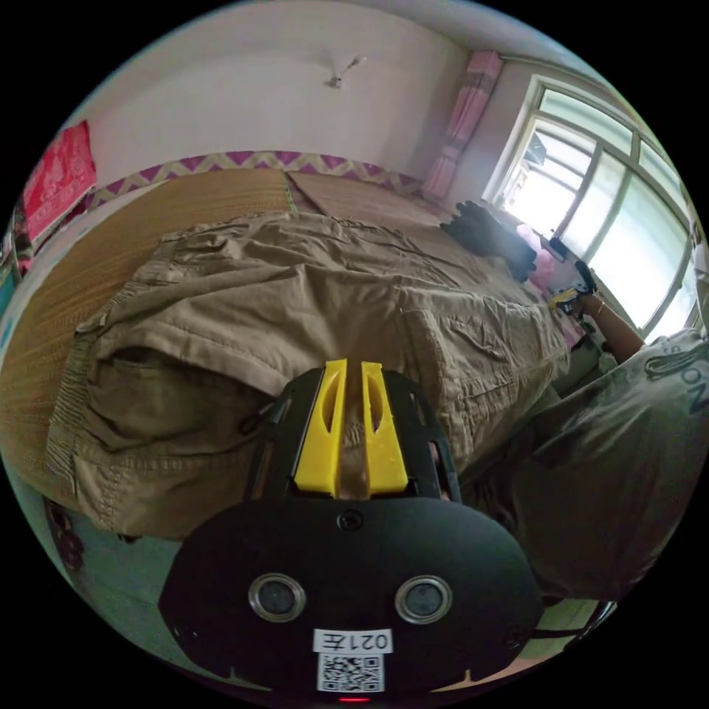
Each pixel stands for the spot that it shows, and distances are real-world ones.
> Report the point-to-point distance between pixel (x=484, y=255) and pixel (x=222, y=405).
102.5cm
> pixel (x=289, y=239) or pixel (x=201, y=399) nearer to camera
pixel (x=201, y=399)
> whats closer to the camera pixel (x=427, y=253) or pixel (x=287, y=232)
pixel (x=287, y=232)
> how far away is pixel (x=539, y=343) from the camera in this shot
35.7cm
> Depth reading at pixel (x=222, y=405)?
15.7cm
